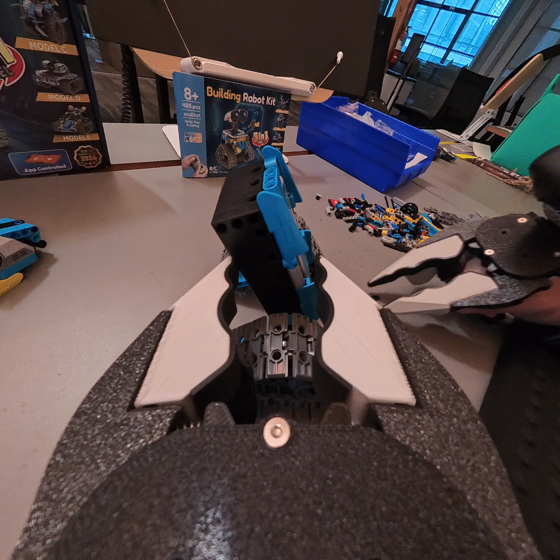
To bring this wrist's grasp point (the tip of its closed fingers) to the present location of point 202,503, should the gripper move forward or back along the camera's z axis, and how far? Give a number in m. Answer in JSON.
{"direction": "back", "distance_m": 0.111}

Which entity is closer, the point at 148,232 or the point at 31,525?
the point at 31,525

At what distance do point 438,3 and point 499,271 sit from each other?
7.709 meters

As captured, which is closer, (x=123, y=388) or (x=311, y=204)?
(x=123, y=388)

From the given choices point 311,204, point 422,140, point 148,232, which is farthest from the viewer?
point 422,140

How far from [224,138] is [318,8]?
241mm

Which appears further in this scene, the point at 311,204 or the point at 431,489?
the point at 311,204

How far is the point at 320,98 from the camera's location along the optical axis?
1.393 ft

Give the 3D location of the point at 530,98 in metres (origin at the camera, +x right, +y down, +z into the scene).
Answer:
(4.996, -3.613, 4.682)

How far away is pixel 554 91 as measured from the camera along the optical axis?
4429 mm

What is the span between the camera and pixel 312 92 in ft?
1.289

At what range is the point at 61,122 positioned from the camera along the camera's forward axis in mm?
270

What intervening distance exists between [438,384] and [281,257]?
0.081 metres

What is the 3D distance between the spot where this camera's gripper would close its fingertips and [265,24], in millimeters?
386

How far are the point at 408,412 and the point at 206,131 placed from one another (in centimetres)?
40.7

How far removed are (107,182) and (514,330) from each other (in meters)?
0.560

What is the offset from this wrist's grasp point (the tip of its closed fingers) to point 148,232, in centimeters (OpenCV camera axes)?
(-15.3, -4.1, 12.0)

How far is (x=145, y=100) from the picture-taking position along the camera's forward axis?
2311mm

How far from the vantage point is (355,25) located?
0.400m

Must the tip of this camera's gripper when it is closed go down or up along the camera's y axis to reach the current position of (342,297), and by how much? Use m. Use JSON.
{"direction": "down", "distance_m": 0.022}

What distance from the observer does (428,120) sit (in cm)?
140.4

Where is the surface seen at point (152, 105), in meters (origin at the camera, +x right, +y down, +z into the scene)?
(-1.237, -1.692, 2.277)

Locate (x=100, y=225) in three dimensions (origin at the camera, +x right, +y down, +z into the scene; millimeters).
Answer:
(-200, -61, 262)

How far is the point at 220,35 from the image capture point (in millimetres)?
307

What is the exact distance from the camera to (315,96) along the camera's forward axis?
417 millimetres

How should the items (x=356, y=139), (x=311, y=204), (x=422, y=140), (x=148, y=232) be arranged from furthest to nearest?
1. (x=422, y=140)
2. (x=356, y=139)
3. (x=311, y=204)
4. (x=148, y=232)

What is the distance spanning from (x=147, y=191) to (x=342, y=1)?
42.8 centimetres
